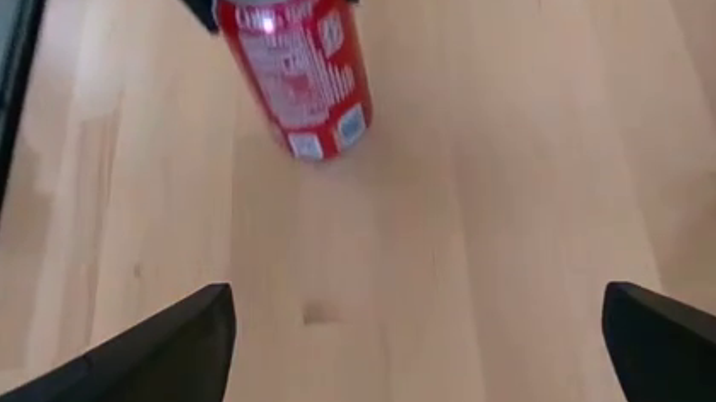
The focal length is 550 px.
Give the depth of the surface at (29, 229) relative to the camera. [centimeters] Depth: 39.5 cm.
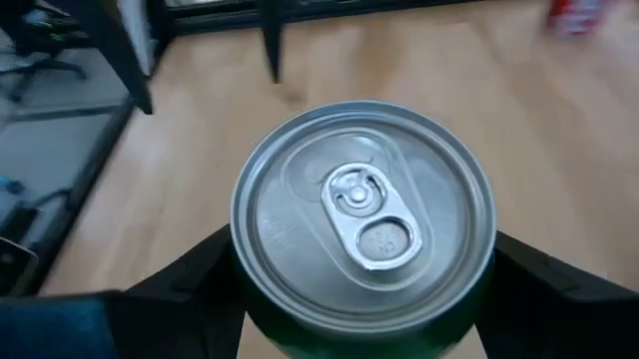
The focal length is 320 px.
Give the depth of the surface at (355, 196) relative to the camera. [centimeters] Depth: 7.6 cm.
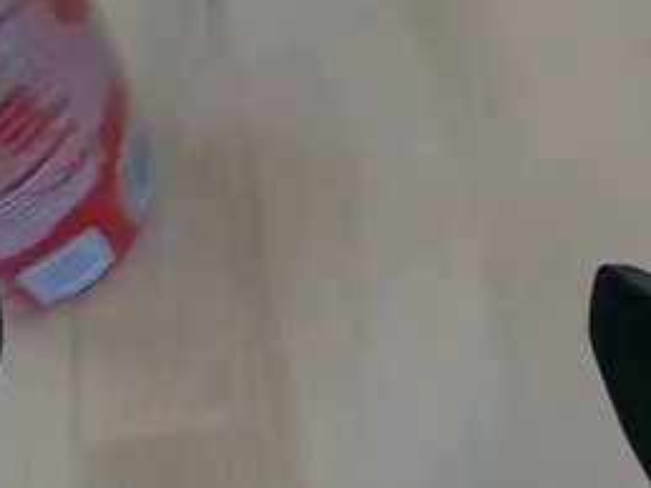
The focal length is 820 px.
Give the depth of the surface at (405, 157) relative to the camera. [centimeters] Depth: 20.0 cm.
